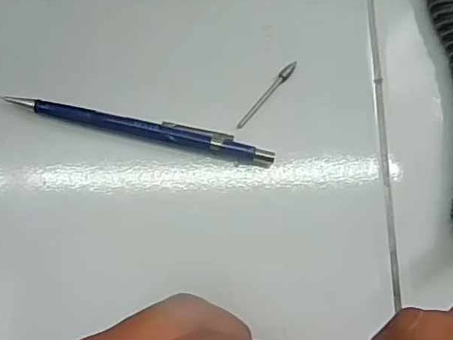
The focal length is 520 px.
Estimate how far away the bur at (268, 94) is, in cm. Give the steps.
Endpoints: (296, 61), (237, 130)
True size ~ 4.6 cm
Size in the image = sqrt((296 - 237)**2 + (130 - 61)**2) = 91 px
Depth = focal length * true size / size in the image = 520 * 4.6 / 91 = 26.3 cm
